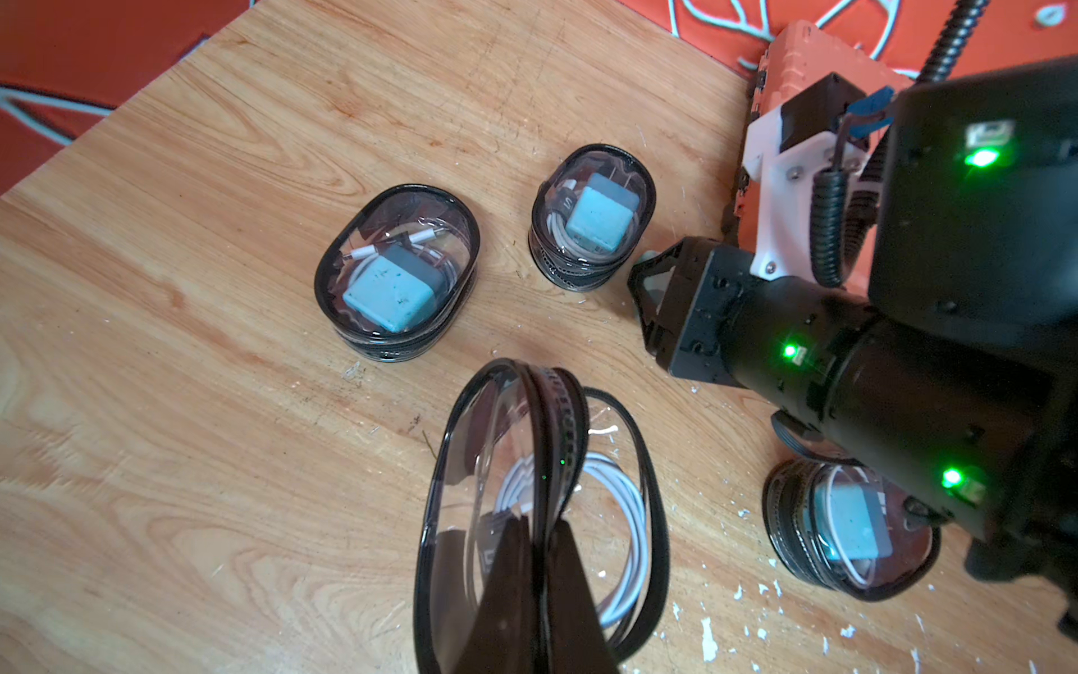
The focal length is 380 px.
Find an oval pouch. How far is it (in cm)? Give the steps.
Position in the image: (394, 277)
Edges: (344, 339), (461, 201)
Span in the image = sqrt((461 - 344)**2 + (339 - 201)**2) = 181 px
True span ~ 10.5 cm
Depth = focal length * true span / span in the image = 380 * 10.5 / 181 = 22.0 cm
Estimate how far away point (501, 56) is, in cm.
34.7
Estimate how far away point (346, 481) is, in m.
0.211
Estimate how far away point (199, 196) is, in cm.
24.4
